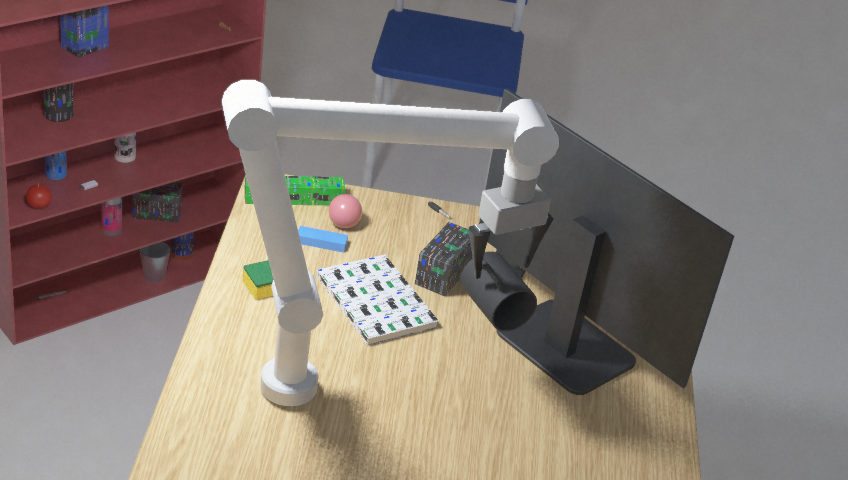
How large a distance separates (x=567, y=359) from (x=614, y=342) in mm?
111

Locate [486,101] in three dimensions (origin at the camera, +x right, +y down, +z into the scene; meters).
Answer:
(0.223, -0.495, 4.957)

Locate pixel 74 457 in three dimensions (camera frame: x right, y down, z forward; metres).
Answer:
(-0.836, 0.520, 3.317)

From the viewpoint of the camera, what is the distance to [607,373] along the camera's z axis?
8.067ft

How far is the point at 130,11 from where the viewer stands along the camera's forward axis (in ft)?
11.525

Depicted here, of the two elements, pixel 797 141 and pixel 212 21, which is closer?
pixel 212 21

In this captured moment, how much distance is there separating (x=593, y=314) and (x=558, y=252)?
0.410 feet

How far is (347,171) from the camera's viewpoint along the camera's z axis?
4.474 meters

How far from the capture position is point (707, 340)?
400.2 centimetres

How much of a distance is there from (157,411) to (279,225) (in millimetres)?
401

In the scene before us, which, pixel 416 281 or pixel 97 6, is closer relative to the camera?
pixel 416 281

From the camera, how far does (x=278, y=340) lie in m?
2.255

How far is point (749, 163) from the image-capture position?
4843mm

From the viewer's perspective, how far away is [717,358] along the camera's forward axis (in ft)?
12.928

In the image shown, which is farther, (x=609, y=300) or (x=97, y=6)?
(x=97, y=6)

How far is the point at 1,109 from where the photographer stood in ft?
10.479

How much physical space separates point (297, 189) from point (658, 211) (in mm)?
815
